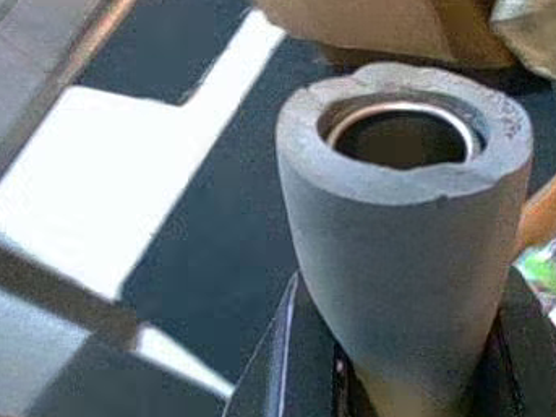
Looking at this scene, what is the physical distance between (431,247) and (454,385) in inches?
1.02

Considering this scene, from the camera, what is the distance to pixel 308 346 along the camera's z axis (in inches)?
2.89

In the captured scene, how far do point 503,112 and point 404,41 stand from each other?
3.689 feet

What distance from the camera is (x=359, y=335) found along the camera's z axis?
0.230 feet

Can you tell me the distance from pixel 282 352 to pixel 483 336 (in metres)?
0.024

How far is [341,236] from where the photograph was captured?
6.2 cm

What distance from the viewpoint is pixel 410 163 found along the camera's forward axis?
72 millimetres

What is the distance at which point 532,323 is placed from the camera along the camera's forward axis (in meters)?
0.077

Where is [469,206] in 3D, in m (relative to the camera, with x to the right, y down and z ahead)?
(0.018, 0.000, 0.060)

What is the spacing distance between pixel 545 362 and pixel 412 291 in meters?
0.022

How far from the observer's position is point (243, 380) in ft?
0.252

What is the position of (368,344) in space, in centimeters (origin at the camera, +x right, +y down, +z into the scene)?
(1.0, 1.5, 7.1)

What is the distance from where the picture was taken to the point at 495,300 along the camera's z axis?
71 mm

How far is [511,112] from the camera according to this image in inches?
2.67

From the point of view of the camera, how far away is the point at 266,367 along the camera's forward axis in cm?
7.6

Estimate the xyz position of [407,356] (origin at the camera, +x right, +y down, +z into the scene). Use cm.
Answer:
(1.4, 1.6, 7.1)
